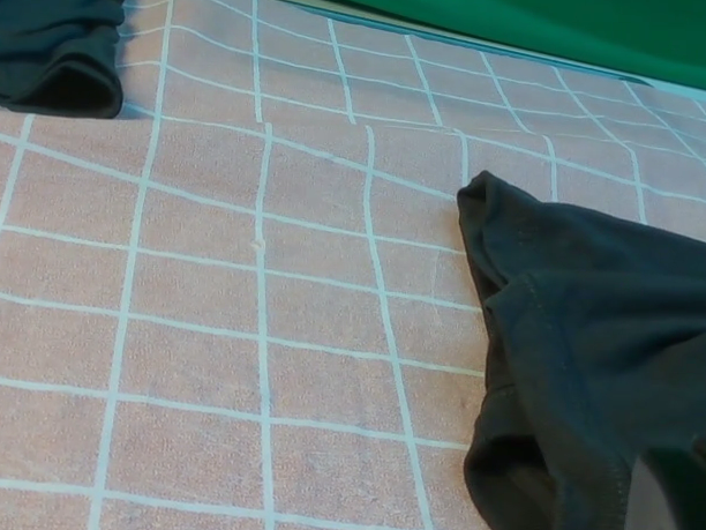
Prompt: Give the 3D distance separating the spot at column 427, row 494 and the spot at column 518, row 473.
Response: 29 millimeters

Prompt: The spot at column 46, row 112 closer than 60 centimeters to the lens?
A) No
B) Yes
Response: B

